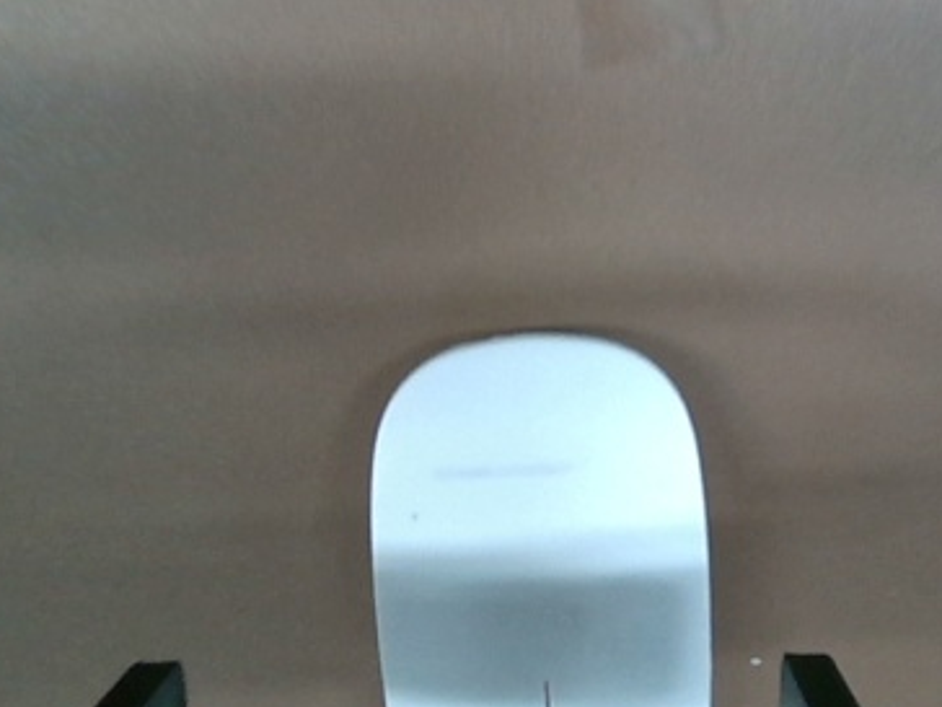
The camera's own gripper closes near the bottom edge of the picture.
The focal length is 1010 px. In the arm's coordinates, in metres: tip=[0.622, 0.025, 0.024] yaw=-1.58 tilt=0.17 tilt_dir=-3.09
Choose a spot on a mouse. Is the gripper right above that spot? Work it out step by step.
Mouse: pixel (539, 545)
Going straight down, the gripper lands at: (492, 631)
Error right in the picture ≈ 0.009 m
Error up in the picture ≈ 0.016 m
Picture right, in the arm's axes = (cos(yaw), sin(yaw)) = (cos(-1.58), sin(-1.58)) = (-0.009, -1.000)
Picture up, in the arm's axes = (-sin(yaw), cos(yaw)) = (1.000, -0.009)
Move = error right · picture right + error up · picture up = 0.009 · (-0.009, -1.000) + 0.016 · (1.000, -0.009) = (0.016, -0.009) m
Goal = tip + move = (0.622, 0.025) + (0.016, -0.009) = (0.638, 0.016) m
Distance to move = √(0.016² + (-0.009)²) = 0.018 m
Lined up (within 0.02 m)? 0.018 < 0.02, so yes
